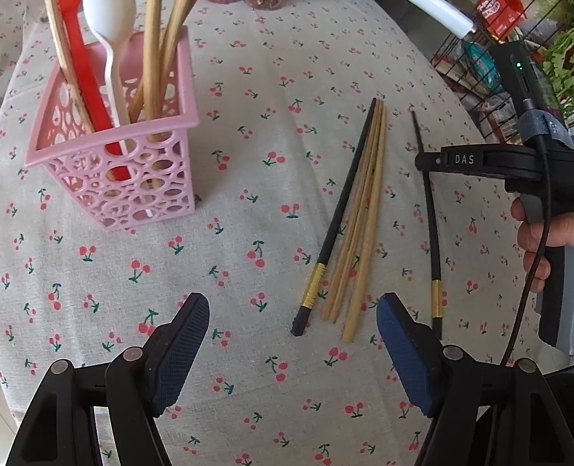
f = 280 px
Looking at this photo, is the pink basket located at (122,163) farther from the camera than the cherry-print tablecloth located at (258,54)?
No.

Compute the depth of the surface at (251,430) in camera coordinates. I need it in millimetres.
Depth: 149 millimeters.

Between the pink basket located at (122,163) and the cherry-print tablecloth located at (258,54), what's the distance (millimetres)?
Around 221 millimeters, point to point.

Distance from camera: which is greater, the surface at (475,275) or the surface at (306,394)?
The surface at (475,275) is deeper.

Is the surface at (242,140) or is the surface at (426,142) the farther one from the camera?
I think the surface at (426,142).

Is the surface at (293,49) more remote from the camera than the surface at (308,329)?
Yes.

